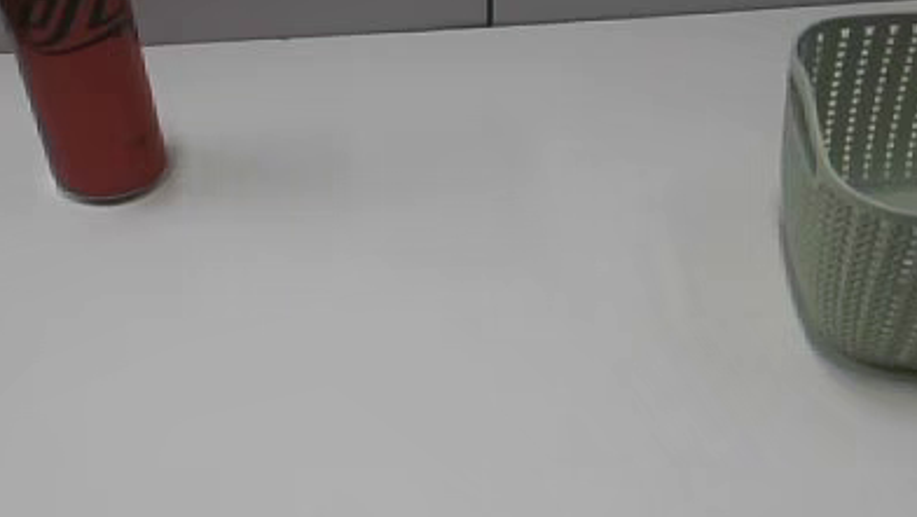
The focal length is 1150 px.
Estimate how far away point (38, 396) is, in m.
0.46
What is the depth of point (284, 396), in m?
0.46
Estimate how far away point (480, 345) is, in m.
0.48
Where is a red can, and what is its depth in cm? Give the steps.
Location: (66, 33)
Opposite edges: (15, 53), (133, 15)
Span in the image = √((133 − 15)² + (53 − 15)²) = 124 px
Real span ≈ 5.2 cm
Distance = focal length × real span ÷ span in the image = 1150 × 5.2 ÷ 124 = 48.2 cm
